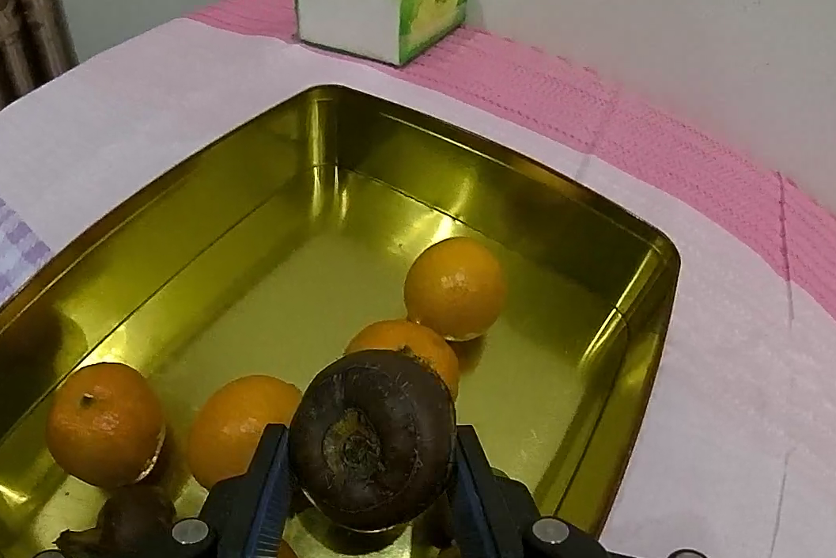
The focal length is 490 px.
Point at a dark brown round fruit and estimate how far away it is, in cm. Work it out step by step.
Pixel: (372, 425)
Opposite edges: (371, 350), (371, 530)
Span in pixels = 530 - 350 = 180 px
Real span ~ 4.0 cm
Depth = focal length * real span / span in pixels = 490 * 4.0 / 180 = 10.9 cm
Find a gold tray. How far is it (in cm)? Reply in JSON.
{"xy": [254, 257], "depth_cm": 20.4}
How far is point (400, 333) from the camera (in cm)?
15.1
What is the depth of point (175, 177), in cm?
16.8
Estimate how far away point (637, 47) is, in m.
0.312
